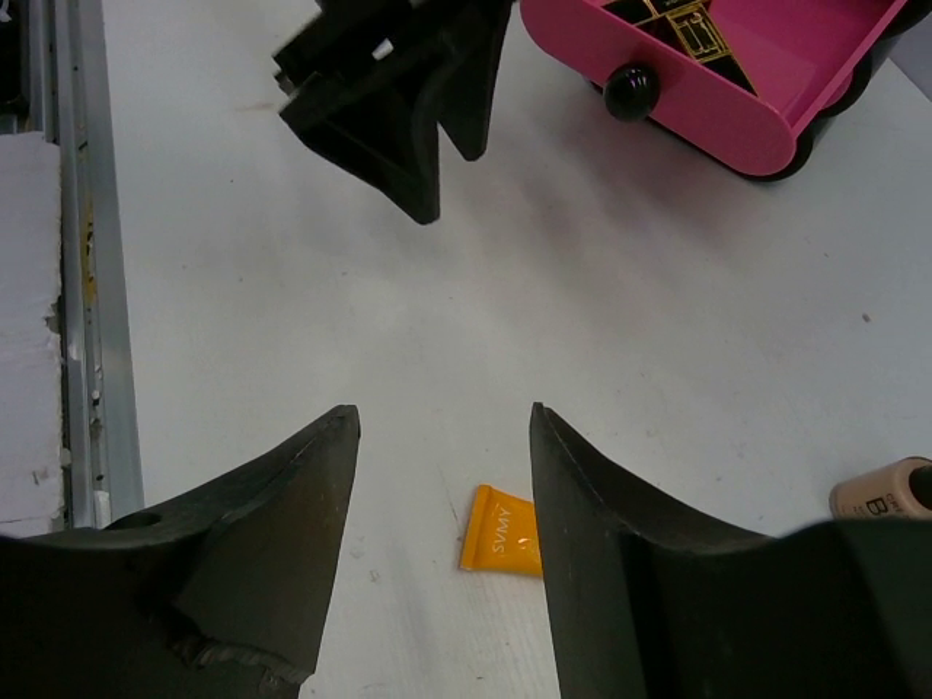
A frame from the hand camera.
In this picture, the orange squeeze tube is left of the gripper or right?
right
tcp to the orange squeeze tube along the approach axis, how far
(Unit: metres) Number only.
0.031
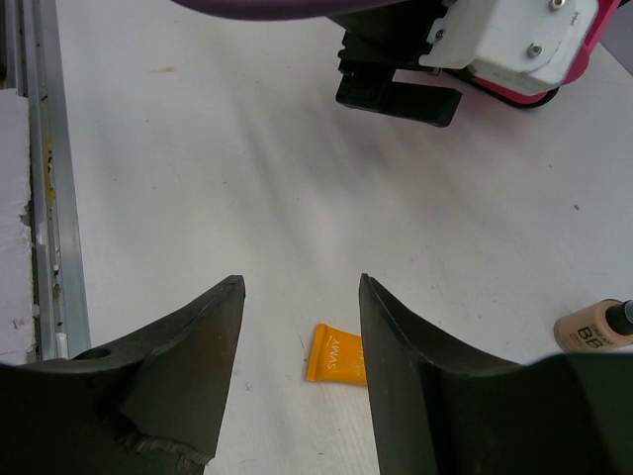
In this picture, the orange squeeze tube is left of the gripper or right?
right
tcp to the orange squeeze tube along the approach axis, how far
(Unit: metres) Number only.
0.036
